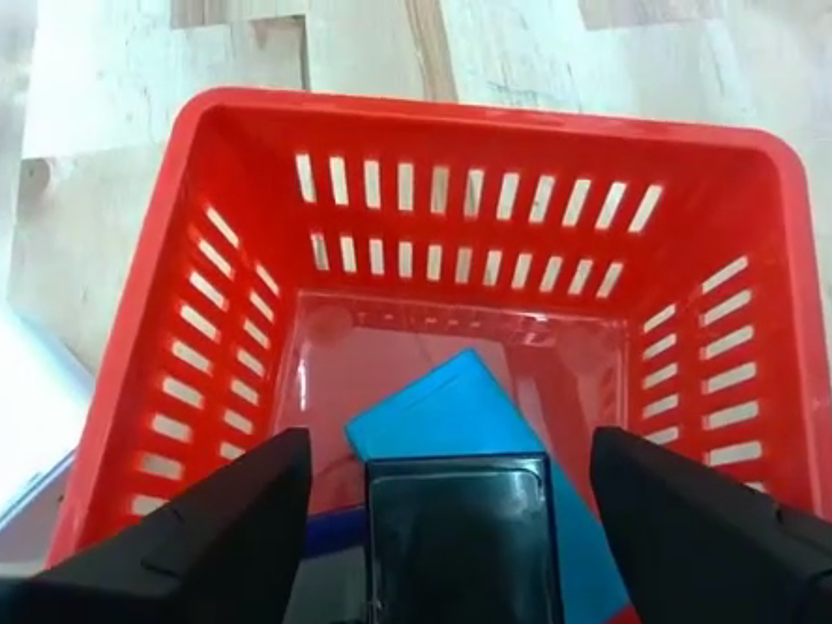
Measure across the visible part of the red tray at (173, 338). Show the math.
Actual span ~ 11.5 cm
Edge pixels: (110, 328), (817, 291)
Span in the image = sqrt((817 - 110)**2 + (328 - 291)**2) = 708 px
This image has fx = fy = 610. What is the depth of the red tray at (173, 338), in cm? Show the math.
Depth = focal length * actual span / span in the image = 610 * 11.5 / 708 = 9.9 cm
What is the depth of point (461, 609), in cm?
9.8
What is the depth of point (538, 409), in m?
0.148
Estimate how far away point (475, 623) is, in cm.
9.8
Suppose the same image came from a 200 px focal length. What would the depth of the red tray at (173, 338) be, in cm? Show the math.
Depth = focal length * actual span / span in the image = 200 * 11.5 / 708 = 3.2 cm
